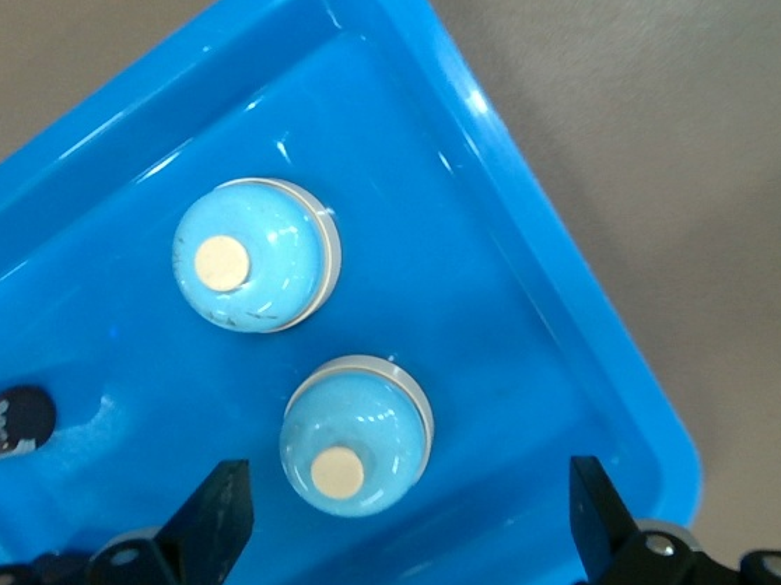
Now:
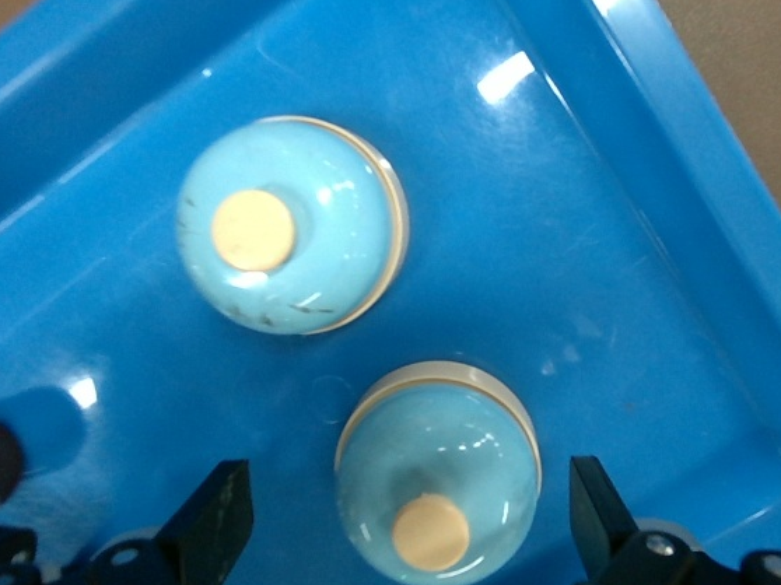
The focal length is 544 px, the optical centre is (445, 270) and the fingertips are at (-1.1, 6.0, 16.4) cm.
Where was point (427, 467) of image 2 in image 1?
[338, 428]
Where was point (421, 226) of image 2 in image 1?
[350, 255]
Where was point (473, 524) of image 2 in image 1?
[368, 467]
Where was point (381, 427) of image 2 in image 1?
[311, 401]
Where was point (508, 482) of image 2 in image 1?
[398, 440]
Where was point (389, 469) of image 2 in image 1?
[314, 429]
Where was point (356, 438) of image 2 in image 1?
[294, 408]
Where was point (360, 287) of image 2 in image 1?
[298, 300]
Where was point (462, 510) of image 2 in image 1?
[360, 457]
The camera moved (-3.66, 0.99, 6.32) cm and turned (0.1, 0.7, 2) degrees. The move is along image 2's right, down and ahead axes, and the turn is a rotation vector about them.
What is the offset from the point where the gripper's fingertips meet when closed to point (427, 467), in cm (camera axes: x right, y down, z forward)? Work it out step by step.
In image 1: (338, 428)
Lens distortion: small
With the camera's turn undone = (338, 428) rotated by (-0.1, -0.7, -2) degrees = (337, 433)
Shift in x = 337 - 427 = -90 px
Pixels from centre = 337 - 445 = -108 px
Depth = (focal length * move right - pixels from centre * move ahead) / shift = (544 * (-3.66) - (-108) * 6.32) / (-90) = (-1991.04 - (-682.56)) / (-90) = -1308.48 / (-90) = 14.5 cm
Right of the camera = (x - centre x) * depth / focal length = (427 - 445) * 14.5 / 544 = -0.5 cm
Down from the camera = (y - centre y) * depth / focal length = (467 - 270) * 14.5 / 544 = 5.3 cm
From the fingertips = (right, down, depth) - fingertips = (-0.5, 5.3, 14.5) - (-1.1, 6.0, 16.4) = (0.6, -0.7, -1.9) cm
Would closing now pinch that exact spot? yes
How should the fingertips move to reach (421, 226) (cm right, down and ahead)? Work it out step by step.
In image 1: (350, 255)
Lens distortion: small
With the camera's turn undone = (350, 255) rotated by (-0.1, -0.7, -2) degrees = (343, 259)
Shift in x = 343 - 421 = -78 px
Pixels from centre = 343 - 445 = -102 px
Depth = (focal length * move right - pixels from centre * move ahead) / shift = (544 * (-3.66) - (-102) * 6.32) / (-78) = (-1991.04 - (-644.64)) / (-78) = -1346.4 / (-78) = 17.3 cm
Right of the camera = (x - centre x) * depth / focal length = (421 - 445) * 17.3 / 544 = -0.8 cm
Down from the camera = (y - centre y) * depth / focal length = (226 - 270) * 17.3 / 544 = -1.4 cm
From the fingertips = (right, down, depth) - fingertips = (-0.8, -1.4, 17.3) - (-1.1, 6.0, 16.4) = (0.3, -7.4, 0.9) cm
Would closing now pinch that exact spot? no
